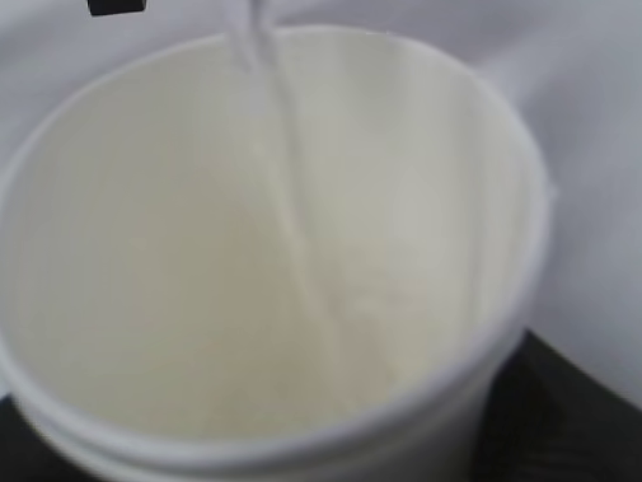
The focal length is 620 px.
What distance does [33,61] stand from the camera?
369 mm

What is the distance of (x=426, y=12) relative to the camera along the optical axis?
29.4cm

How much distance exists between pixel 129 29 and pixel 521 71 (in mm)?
236

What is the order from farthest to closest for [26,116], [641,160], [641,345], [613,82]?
[26,116] > [613,82] > [641,160] > [641,345]

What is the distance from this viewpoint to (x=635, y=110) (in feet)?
0.71

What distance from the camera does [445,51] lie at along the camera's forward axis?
269 mm

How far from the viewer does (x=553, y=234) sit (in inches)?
7.50

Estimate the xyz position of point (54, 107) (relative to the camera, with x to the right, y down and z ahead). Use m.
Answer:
(-0.141, -0.070, 0.324)

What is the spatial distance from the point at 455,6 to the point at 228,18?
126mm

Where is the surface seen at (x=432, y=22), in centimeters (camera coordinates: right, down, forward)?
(5.2, -10.2, 28.6)

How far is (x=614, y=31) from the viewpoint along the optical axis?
9.78 inches

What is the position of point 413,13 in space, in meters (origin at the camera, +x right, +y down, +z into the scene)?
(0.045, -0.110, 0.296)

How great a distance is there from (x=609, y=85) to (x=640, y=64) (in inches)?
0.64

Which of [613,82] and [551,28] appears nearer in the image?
[613,82]

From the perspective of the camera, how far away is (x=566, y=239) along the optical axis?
0.19 metres

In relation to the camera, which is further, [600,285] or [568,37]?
[568,37]

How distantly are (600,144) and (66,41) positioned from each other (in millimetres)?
314

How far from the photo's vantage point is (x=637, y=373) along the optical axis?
158 mm

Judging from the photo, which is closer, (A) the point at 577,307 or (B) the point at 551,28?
(A) the point at 577,307

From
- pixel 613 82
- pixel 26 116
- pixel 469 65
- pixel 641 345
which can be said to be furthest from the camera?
pixel 26 116

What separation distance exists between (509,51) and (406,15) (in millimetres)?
62

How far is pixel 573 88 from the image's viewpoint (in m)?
0.23

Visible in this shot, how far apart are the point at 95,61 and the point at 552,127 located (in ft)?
0.83
